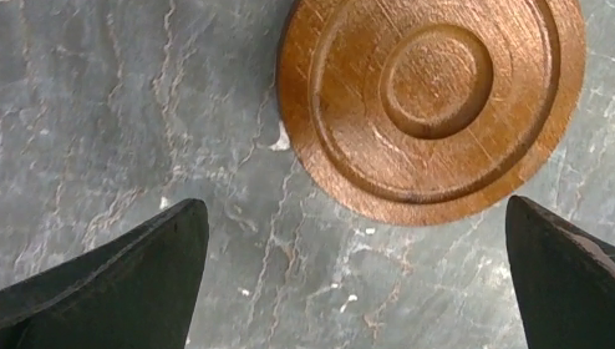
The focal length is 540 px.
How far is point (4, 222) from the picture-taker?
0.188 m

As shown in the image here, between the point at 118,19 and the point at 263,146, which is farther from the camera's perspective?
the point at 263,146

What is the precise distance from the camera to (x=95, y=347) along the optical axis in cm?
9.2

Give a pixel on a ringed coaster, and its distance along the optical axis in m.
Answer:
(432, 66), 0.181 m

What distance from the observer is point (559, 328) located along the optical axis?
0.106 metres

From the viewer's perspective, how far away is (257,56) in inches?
6.92

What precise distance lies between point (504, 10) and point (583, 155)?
0.076 meters

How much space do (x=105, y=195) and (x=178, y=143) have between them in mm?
30

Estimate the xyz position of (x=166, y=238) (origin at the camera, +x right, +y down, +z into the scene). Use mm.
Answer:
(-30, 14, 122)

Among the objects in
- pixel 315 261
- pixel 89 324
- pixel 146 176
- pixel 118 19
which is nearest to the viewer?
pixel 89 324

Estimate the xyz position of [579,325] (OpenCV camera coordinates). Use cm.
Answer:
(5.0, 2.8, 9.6)

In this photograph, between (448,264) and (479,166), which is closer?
(479,166)

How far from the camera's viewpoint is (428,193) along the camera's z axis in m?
0.196

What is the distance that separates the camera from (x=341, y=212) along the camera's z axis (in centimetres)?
20.5

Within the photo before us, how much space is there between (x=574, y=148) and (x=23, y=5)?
200mm

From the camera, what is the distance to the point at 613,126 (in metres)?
0.207

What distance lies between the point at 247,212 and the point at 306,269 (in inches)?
1.37

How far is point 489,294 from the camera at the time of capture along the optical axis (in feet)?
0.765
